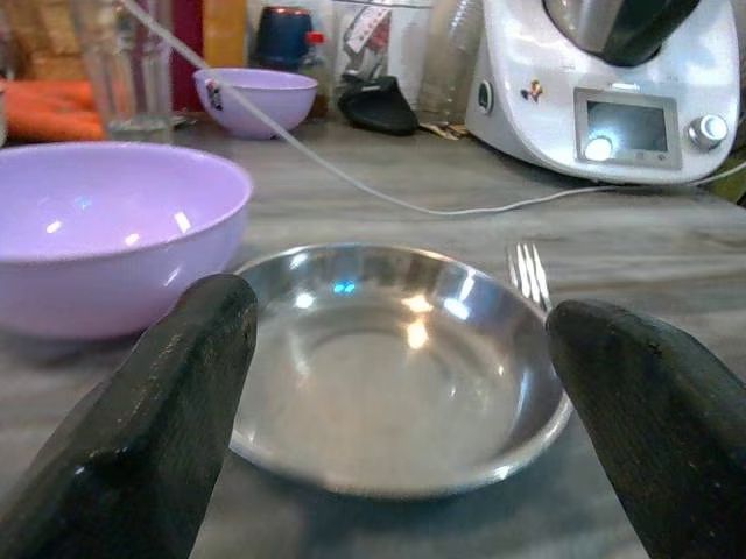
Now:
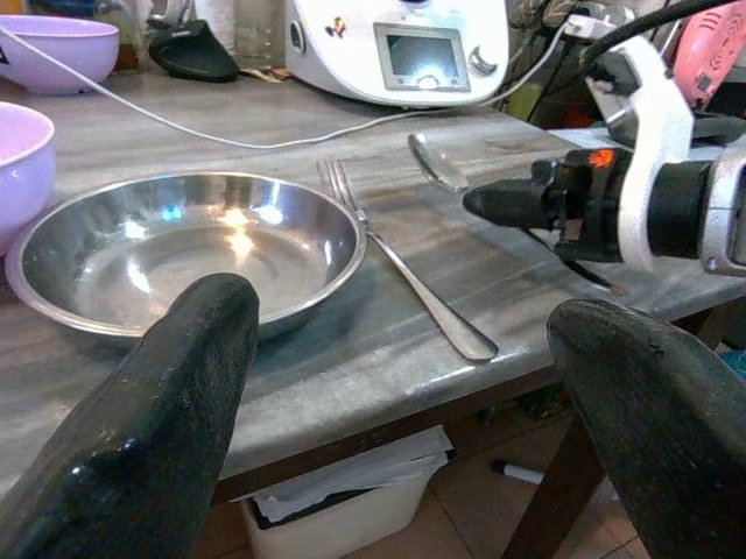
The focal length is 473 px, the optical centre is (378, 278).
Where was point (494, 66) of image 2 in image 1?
[717, 142]
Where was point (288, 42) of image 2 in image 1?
[472, 101]
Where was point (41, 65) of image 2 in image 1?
[245, 112]
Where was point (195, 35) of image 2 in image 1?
[383, 90]
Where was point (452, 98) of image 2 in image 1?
[657, 175]
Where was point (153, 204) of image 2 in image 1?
[327, 273]
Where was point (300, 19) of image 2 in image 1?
[493, 80]
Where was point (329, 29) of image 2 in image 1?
[524, 92]
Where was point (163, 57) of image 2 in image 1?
[350, 109]
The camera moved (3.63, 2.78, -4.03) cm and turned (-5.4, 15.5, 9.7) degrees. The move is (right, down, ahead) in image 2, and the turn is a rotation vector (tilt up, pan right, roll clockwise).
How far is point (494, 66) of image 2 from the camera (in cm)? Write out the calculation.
Match in image 1: (717, 142)
Lens distortion: small
Corrected for the turn = (717, 142) rotated by (5.4, -15.5, -9.7) degrees = (533, 74)
Shift in x = 533 − 494 = 39 px
Pixels from centre = 533 − 378 = 155 px
Depth = (focal length × move right − pixels from centre × move ahead) ÷ shift = (473 × 3.63 − 155 × (-4.03)) ÷ 39 = (1716.99 − (-624.65)) ÷ 39 = 2341.64 ÷ 39 = 60.0 cm
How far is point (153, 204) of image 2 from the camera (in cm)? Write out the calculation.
Match in image 1: (327, 273)
Lens distortion: small
Corrected for the turn = (327, 273) rotated by (5.4, -15.5, -9.7) degrees = (186, 247)
Shift in y = 247 − 204 = 43 px
Pixels from centre = 247 − 278 = -31 px
Depth = (focal length × move down − pixels from centre × move ahead) ÷ shift = (473 × 2.78 − (-31) × (-4.03)) ÷ 43 = (1314.94 − 124.93) ÷ 43 = 1190.01 ÷ 43 = 27.7 cm
